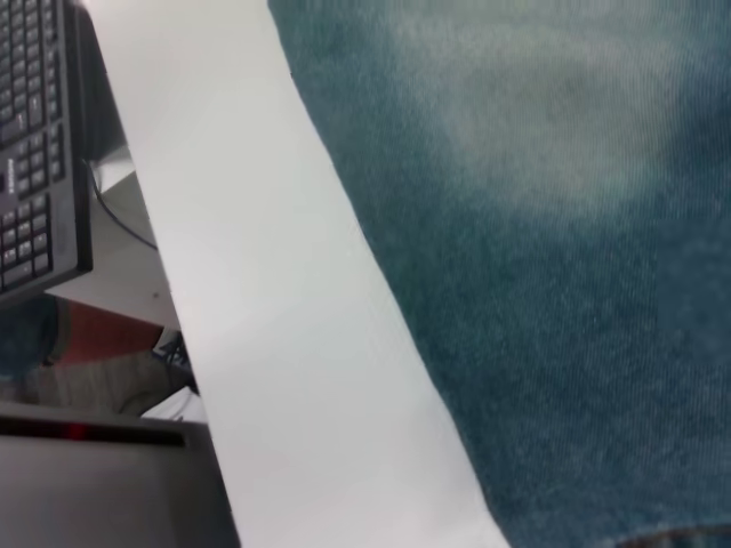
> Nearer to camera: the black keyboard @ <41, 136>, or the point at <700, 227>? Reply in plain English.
The point at <700, 227> is in front.
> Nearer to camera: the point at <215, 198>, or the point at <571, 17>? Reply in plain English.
The point at <571, 17> is in front.
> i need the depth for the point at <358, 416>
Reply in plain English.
Its depth is about 238 mm.
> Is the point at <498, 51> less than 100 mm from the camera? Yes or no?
no
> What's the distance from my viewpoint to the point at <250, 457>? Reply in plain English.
Roughly 252 mm from the viewpoint.
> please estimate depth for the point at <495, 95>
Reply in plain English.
That's 245 mm.
